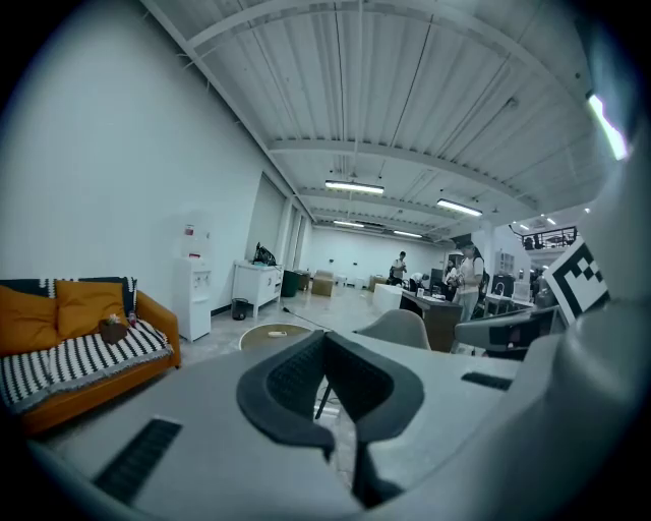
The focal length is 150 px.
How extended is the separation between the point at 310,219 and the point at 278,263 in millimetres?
2015

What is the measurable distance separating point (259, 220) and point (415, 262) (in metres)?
5.060

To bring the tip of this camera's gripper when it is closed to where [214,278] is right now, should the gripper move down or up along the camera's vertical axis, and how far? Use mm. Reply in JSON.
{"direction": "down", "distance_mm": 236}

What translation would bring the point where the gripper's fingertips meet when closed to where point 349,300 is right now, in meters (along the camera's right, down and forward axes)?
(0.711, 1.181, 4.072)

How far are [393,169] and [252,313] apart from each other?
3.528 meters

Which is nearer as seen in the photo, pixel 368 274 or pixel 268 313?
pixel 268 313

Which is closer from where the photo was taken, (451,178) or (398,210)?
(451,178)

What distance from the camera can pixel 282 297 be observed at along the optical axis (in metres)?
3.470

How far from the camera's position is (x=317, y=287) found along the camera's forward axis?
4346mm

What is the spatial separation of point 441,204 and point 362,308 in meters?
2.964

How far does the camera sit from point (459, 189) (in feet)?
8.071

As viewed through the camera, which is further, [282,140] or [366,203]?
[366,203]

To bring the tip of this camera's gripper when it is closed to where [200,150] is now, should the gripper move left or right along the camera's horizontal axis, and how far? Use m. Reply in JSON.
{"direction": "left", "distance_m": 1.330}

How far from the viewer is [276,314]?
2.419 m

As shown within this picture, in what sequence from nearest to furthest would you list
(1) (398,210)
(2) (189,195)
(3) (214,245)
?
(2) (189,195) < (3) (214,245) < (1) (398,210)

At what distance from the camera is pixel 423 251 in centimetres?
497.2

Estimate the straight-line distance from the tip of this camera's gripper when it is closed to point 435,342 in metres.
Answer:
2.025

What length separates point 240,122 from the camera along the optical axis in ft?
5.192

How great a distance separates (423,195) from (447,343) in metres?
3.241

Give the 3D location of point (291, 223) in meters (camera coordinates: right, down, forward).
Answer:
(-0.995, -1.031, 4.642)

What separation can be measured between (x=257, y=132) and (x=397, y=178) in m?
2.662

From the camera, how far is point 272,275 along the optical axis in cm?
254.8

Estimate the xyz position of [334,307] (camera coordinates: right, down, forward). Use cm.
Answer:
(23.5, 115.0, 335.1)

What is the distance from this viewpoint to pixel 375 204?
150.69 inches

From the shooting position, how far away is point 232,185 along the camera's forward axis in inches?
72.49

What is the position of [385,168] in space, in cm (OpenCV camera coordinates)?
(114.8, -165.6, 254.7)

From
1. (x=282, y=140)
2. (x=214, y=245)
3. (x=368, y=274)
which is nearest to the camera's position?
(x=214, y=245)
